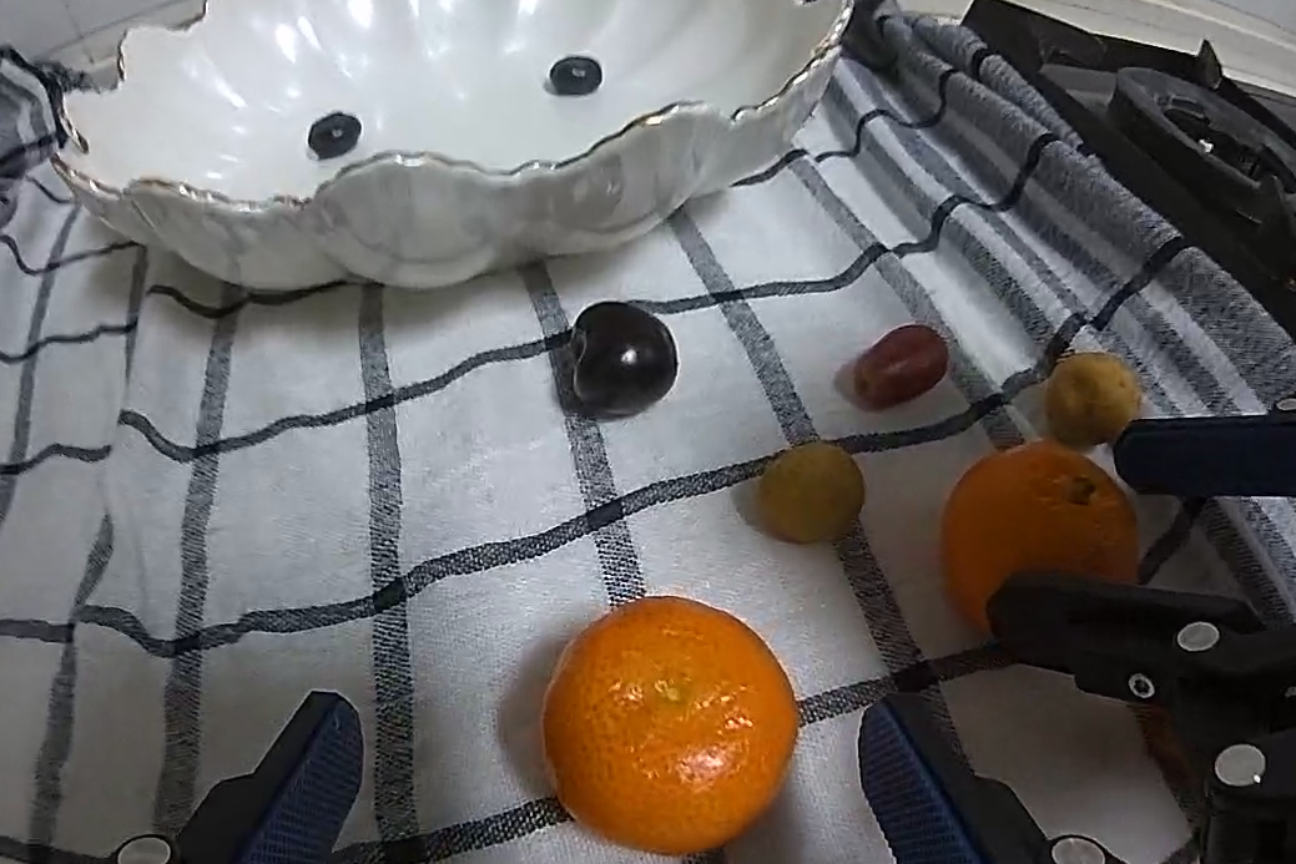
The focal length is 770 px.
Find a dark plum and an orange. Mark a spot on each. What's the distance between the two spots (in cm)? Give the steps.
Dark plum: pixel (616, 375), depth ≈ 18.3 cm
Orange: pixel (670, 739), depth ≈ 11.4 cm
Gap in the image plane ≈ 6.7 cm
Depth gap = 18.3 − 11.4 = 6.9 cm
Straight-line distance = √(gap in the image plane² + depth gap²) = √(6.7² + 6.9²) = 9.6 cm
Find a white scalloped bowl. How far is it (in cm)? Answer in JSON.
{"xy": [271, 39], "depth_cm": 28.0}
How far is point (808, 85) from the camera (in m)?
0.179
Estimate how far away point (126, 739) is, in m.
0.141
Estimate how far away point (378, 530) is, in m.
0.175
